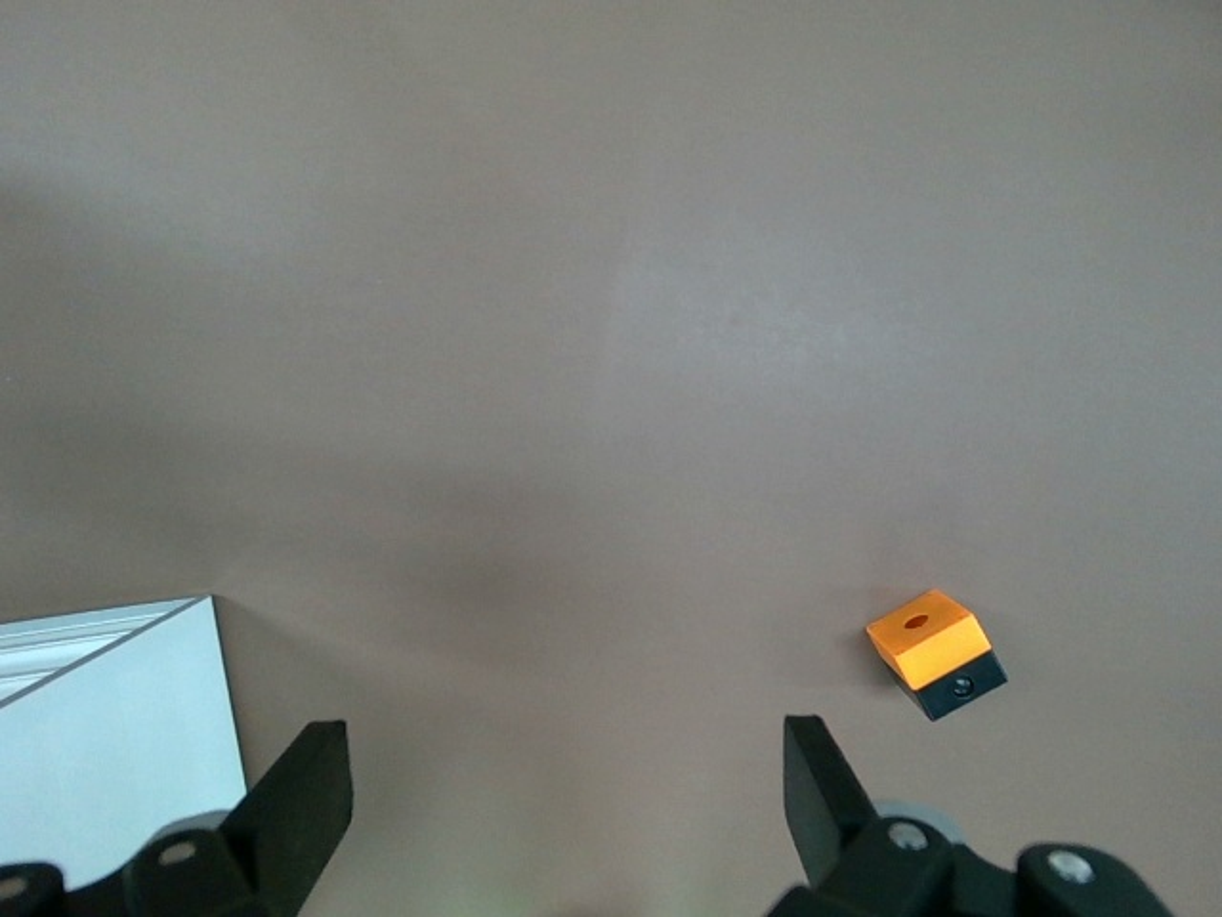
Please work out how wide the orange block at column 927, row 639 is. [centimetres] Answer in JSON.
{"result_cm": 7.7}
